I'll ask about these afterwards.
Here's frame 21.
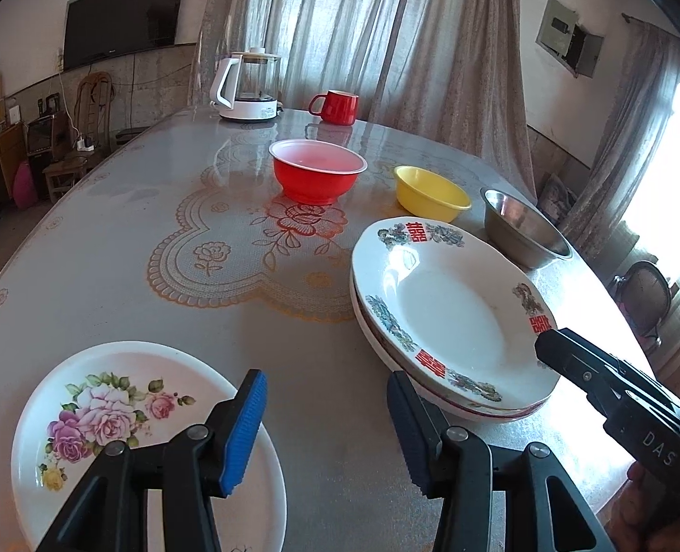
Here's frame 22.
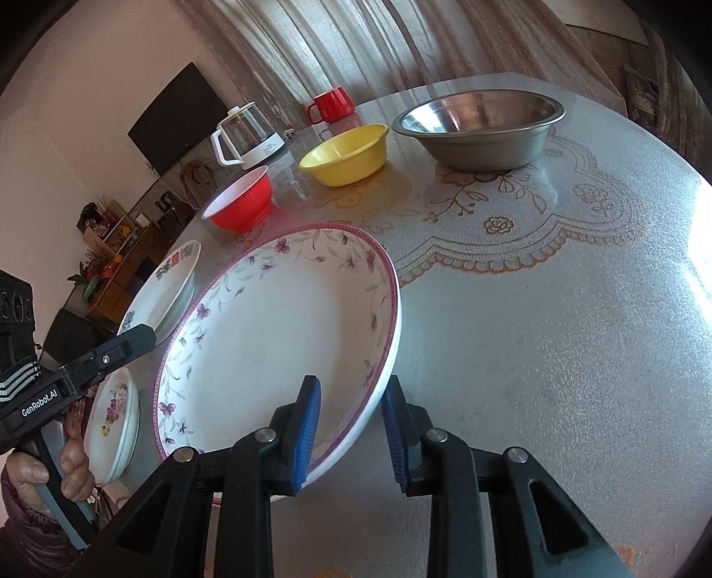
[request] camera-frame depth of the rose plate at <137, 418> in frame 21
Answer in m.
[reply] approximately 0.115m
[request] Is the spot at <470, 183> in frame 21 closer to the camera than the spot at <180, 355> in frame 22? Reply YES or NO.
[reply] NO
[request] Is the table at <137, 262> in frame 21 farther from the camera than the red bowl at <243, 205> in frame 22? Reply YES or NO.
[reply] NO
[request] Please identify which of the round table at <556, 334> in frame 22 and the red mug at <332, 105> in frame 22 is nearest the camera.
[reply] the round table
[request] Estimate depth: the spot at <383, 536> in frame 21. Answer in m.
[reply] approximately 0.106m
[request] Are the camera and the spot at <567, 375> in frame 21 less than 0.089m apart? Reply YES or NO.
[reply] NO
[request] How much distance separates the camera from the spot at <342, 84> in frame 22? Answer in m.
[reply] approximately 1.294m
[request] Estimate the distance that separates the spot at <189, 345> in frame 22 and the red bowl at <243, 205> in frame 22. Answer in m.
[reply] approximately 0.184m
